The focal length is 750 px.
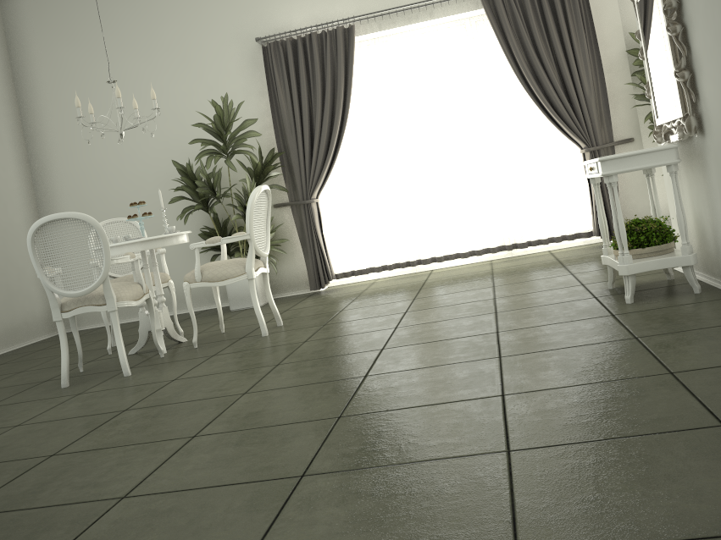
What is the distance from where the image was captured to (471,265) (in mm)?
7616

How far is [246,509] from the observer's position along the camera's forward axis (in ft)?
6.91

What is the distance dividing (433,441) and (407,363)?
1194mm

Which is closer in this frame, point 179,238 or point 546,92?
point 179,238

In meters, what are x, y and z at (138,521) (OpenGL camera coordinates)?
(-0.63, -0.71, -2.16)

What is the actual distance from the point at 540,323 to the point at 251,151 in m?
4.63

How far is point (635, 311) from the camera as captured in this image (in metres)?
3.80

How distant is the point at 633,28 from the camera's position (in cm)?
732

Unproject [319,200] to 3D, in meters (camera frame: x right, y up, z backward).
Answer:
(-0.42, 0.72, -7.68)

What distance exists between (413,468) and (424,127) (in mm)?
5588

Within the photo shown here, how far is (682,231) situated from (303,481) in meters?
2.67

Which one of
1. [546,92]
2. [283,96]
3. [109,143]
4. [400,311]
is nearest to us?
[400,311]

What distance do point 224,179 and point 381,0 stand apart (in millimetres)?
2464

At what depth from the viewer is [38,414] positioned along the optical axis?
13.1ft

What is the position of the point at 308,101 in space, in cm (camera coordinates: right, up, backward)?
(-52, 169, -740)

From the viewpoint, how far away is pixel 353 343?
438 cm

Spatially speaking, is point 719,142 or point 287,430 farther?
point 719,142

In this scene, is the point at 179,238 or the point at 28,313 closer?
the point at 179,238

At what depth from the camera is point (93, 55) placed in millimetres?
7959

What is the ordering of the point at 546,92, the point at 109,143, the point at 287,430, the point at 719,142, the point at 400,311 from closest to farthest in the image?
the point at 287,430
the point at 719,142
the point at 400,311
the point at 546,92
the point at 109,143

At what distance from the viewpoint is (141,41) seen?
7855mm

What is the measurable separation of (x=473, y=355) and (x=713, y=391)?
4.17 ft

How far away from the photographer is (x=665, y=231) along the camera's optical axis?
420 cm
